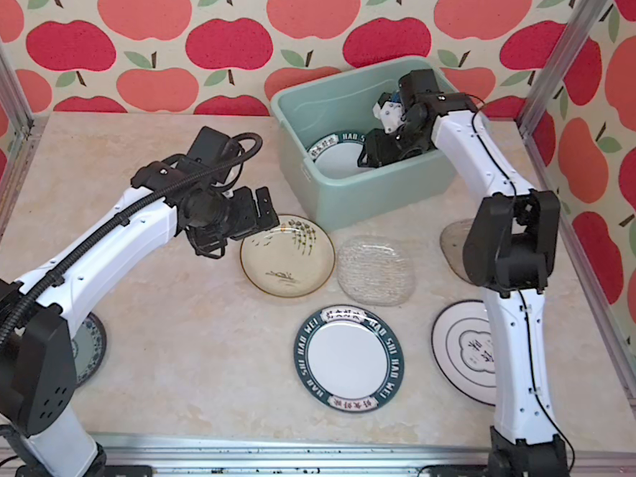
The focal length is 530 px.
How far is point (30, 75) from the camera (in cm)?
117.3
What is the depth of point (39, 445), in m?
0.540
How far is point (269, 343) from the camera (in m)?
0.903
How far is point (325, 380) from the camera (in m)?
0.850
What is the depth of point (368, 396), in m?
0.835
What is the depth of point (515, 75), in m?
1.183
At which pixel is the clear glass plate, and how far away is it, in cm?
(377, 271), 98.8 cm
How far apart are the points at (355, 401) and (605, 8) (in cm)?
86.3
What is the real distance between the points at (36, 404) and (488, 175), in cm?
58.0
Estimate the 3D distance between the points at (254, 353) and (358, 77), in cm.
57.4
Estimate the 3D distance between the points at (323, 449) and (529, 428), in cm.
30.5
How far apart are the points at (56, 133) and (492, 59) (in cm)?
99.2
